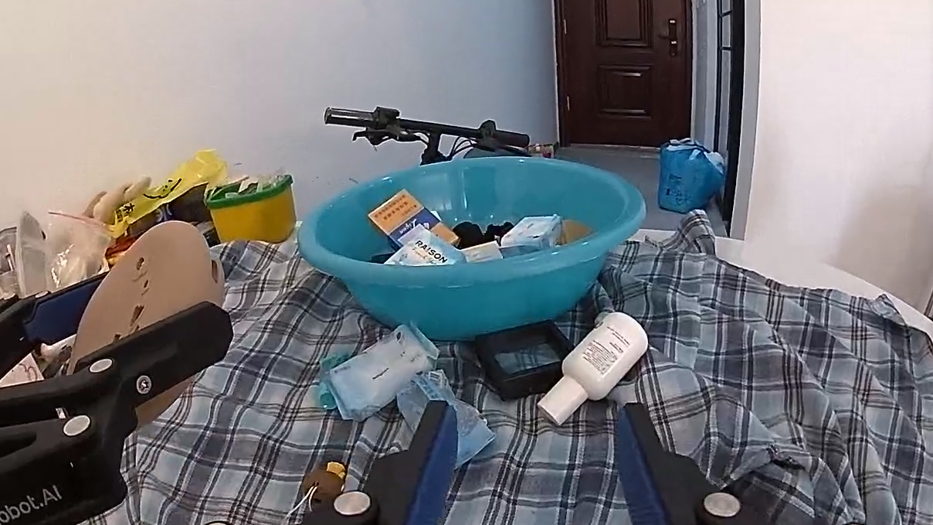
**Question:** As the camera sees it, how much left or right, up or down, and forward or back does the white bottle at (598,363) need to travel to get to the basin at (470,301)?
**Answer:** 9.1 cm left / 4.1 cm up / 4.4 cm forward

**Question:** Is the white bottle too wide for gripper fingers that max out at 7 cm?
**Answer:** no

